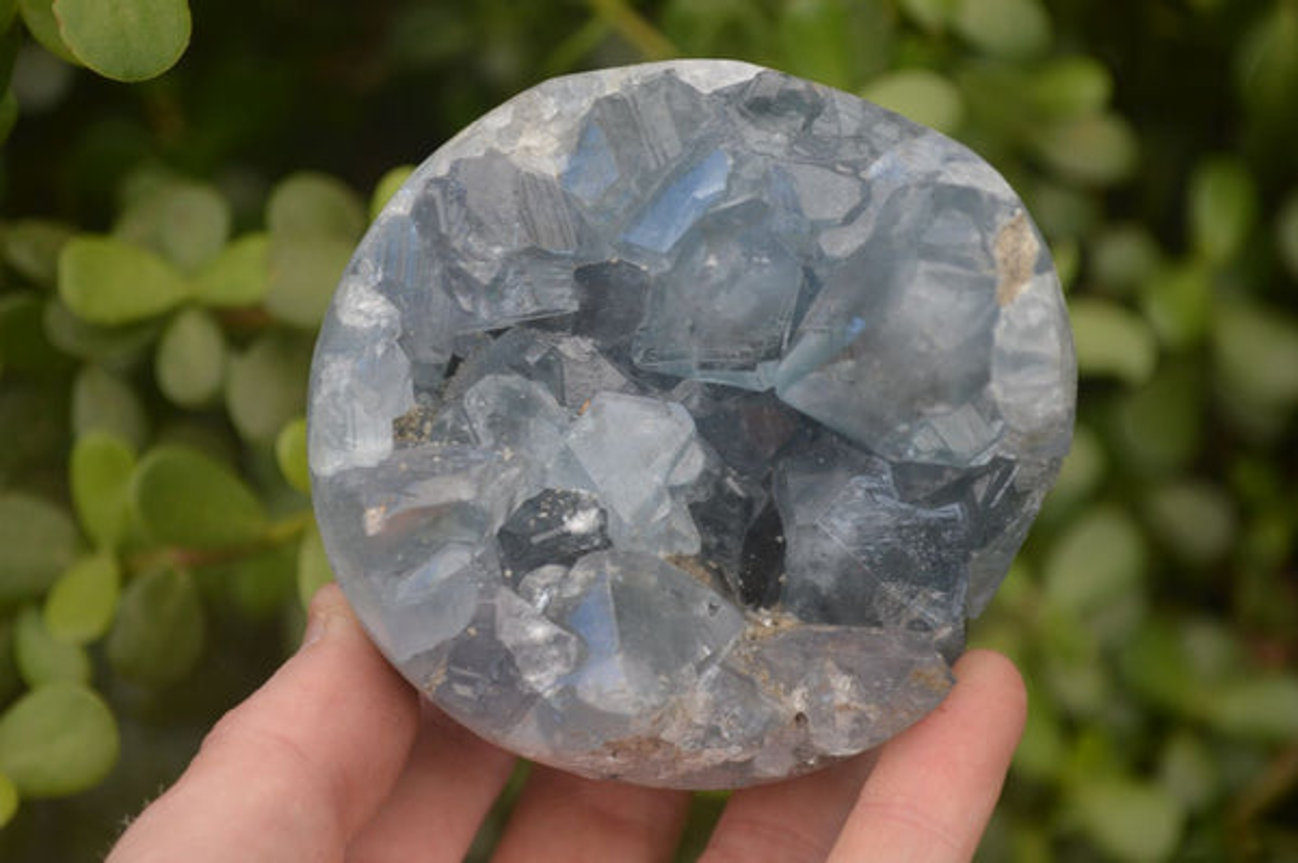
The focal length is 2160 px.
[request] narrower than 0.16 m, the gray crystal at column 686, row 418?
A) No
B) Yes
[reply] B) Yes
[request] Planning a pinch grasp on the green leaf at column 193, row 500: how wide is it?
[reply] 0.013 m
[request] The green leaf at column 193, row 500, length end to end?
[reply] 0.020 m
